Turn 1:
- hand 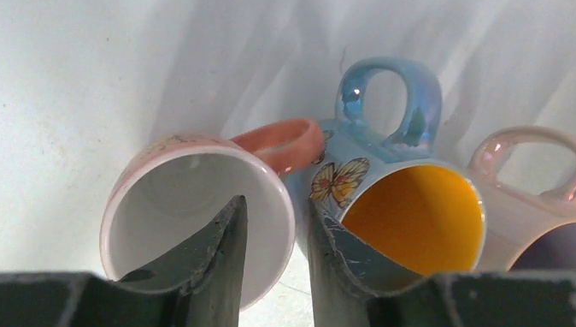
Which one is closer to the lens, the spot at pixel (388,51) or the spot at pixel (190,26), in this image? the spot at pixel (190,26)
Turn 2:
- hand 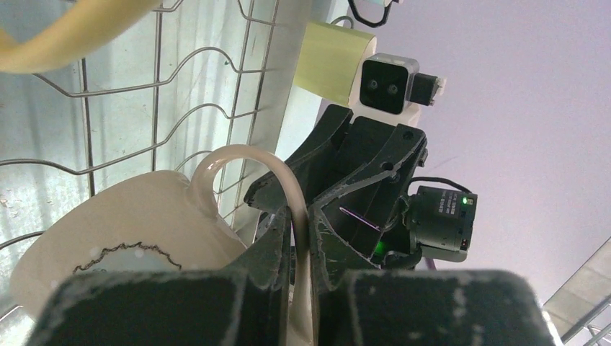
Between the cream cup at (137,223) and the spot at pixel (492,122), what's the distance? about 26.0 in
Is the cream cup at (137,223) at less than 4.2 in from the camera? no
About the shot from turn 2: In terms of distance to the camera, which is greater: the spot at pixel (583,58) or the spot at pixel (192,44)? the spot at pixel (583,58)
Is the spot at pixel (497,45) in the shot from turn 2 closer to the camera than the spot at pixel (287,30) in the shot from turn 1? no
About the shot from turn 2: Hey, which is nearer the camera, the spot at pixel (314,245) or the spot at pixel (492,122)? the spot at pixel (314,245)
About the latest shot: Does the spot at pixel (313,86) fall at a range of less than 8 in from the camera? no
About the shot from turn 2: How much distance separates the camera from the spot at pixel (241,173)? about 15.9 in
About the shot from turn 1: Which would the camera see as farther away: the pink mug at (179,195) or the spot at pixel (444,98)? the spot at pixel (444,98)
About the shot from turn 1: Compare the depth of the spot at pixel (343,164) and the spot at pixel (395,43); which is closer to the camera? the spot at pixel (343,164)
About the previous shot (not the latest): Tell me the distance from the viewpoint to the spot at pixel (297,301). about 11.9 in
